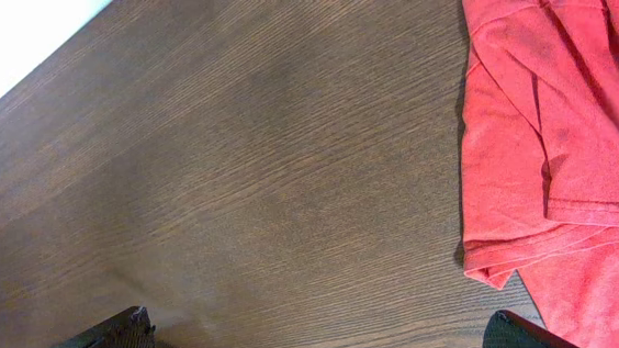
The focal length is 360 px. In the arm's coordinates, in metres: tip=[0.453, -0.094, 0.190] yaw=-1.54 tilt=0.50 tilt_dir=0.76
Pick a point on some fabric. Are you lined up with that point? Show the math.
Fabric: pixel (566, 168)
Spot straight below the gripper: (407, 226)
Offset right in the image ≈ 0.102 m
Offset up in the image ≈ 0.046 m
Image right, in the arm's axes = (cos(yaw), sin(yaw)) = (cos(-1.54), sin(-1.54)) = (0.031, -1.000)
Image up, in the arm's axes = (-sin(yaw), cos(yaw)) = (1.000, 0.031)
Move = offset right · image right + offset up · image up = 0.102 · (0.031, -1.000) + 0.046 · (1.000, 0.031) = (0.049, -0.101) m
New position = tip + move = (0.453, -0.094) + (0.049, -0.101) = (0.502, -0.195) m
Length of the move = √(0.049² + (-0.101)²) = 0.112 m
Lined up (within 0.02 m)? 0.112 ≥ 0.02, so no
